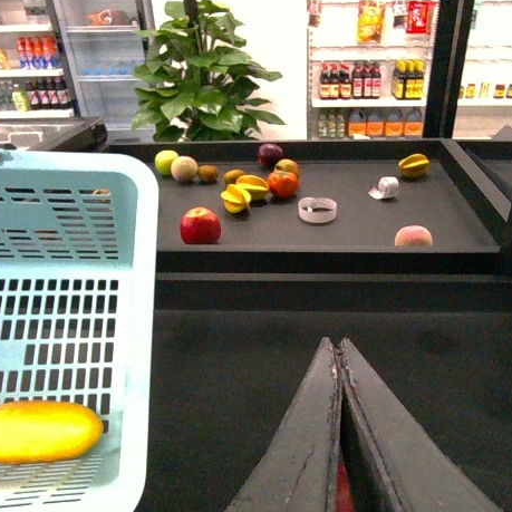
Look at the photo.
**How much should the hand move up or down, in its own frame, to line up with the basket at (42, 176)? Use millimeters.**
down: 64 mm

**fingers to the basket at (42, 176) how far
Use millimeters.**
358 mm

